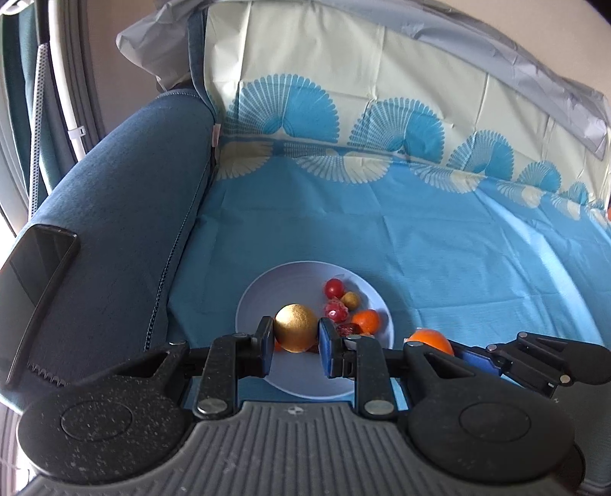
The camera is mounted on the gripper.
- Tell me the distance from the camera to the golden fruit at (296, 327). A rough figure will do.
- 5 inches
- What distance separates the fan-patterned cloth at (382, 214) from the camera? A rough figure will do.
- 21 inches
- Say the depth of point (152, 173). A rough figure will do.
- 14 inches
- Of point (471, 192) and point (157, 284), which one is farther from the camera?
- point (471, 192)
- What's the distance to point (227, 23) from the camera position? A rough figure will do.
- 18 inches
